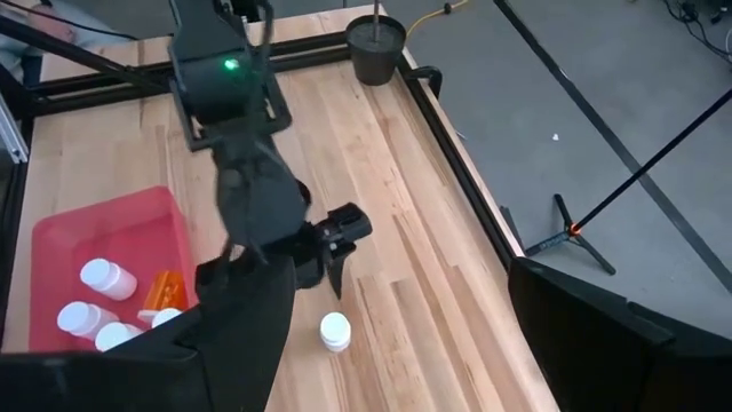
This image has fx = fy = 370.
### The red basket @ [69, 246]: more than 910 millimetres from the lens or not? Answer yes or no.
no

### The spot at pixel [94, 335]: more than 300 millimetres from the lens or not? Answer yes or no.
yes

### The spot at pixel [685, 33]: more than 5000 millimetres from the lens or not? Answer yes or no.
no

### The spot at pixel [446, 169]: more than 1500 millimetres from the lens or not? Answer yes or no.
no

### The spot at pixel [604, 317]: more than 150 millimetres from the lens or not? Answer yes or no.
no

